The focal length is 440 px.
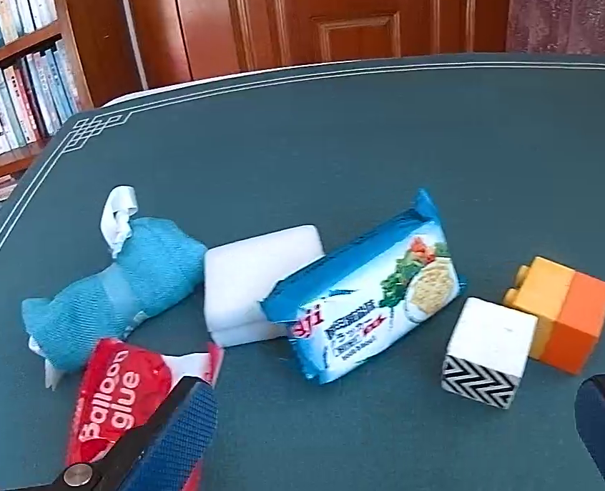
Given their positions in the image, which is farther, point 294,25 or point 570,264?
point 294,25

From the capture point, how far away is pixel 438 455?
15.1 cm

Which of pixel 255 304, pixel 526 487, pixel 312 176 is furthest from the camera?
pixel 312 176

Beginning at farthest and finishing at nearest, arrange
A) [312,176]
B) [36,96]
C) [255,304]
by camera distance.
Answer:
1. [36,96]
2. [312,176]
3. [255,304]

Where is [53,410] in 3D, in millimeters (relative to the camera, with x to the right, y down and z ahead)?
(-136, 83, 195)

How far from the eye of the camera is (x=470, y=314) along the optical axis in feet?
0.526

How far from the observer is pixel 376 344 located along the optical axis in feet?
0.581

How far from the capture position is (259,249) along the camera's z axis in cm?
20.9

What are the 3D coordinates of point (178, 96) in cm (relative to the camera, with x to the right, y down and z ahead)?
(-14.1, -15.9, 45.2)

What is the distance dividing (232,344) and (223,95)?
0.305m

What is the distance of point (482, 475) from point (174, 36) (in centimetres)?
99.8

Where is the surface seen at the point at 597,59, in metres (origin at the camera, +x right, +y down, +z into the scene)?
(0.333, -0.226, 0.398)

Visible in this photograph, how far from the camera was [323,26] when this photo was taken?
85.5 cm

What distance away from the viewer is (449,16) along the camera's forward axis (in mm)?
820

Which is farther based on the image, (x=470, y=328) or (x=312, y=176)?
(x=312, y=176)

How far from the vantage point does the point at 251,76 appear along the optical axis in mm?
456

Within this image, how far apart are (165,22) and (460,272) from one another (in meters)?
0.919

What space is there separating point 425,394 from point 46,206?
33.9cm

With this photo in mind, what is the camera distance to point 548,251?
0.701ft

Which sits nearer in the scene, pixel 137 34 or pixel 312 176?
pixel 312 176

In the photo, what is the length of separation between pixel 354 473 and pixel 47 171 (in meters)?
0.402

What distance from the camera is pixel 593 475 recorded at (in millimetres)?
126

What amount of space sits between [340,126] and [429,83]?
110 millimetres
